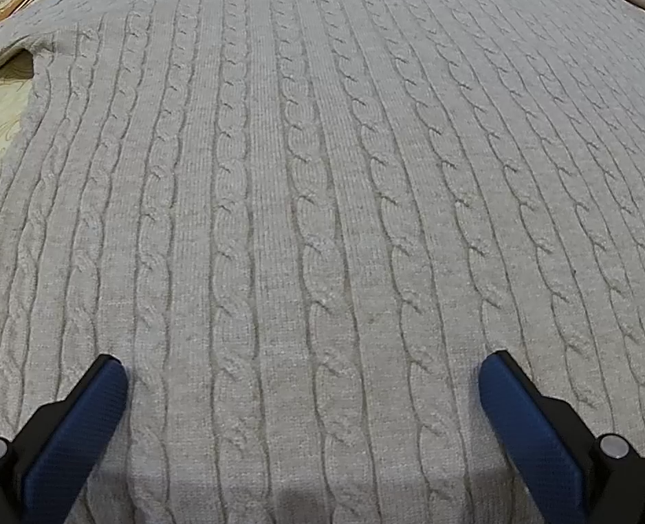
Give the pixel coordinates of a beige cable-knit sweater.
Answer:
(307, 180)

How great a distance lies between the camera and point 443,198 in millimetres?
140

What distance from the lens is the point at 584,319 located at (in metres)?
0.118

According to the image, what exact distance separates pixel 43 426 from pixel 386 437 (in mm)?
81

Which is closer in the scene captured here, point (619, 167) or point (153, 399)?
point (153, 399)

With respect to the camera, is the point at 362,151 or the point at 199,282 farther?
the point at 362,151

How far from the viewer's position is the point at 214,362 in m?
0.110

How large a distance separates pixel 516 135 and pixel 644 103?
5.08 inches

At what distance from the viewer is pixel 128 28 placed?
0.647 ft

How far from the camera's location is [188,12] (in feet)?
0.686

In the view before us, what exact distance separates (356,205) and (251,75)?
0.087m

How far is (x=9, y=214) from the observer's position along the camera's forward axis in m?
0.127

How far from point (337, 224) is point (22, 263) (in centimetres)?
11.0

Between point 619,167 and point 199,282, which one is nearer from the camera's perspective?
point 199,282

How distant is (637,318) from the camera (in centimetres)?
11.8

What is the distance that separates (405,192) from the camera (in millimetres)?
140

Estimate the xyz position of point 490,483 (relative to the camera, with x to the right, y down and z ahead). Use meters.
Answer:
(0.045, 0.059, 0.094)

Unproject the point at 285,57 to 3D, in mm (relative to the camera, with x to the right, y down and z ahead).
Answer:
(-17, -97, 184)
